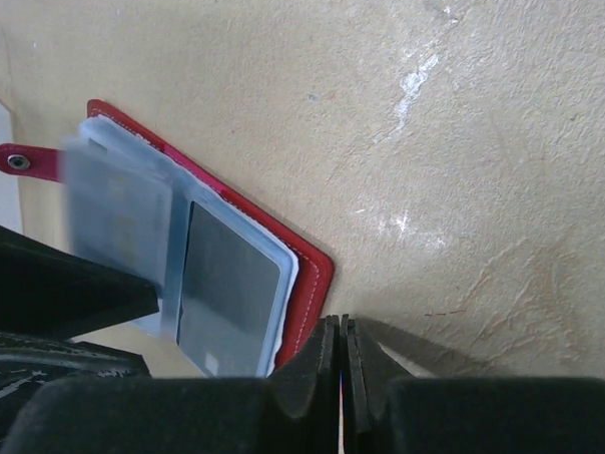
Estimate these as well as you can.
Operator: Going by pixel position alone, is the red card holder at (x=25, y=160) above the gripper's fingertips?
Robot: Yes.
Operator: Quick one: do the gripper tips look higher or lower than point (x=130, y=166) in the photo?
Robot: Lower.
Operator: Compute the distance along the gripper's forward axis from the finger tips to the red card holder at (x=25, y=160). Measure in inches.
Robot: 4.5 in.
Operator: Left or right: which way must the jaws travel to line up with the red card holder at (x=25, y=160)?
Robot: Left.
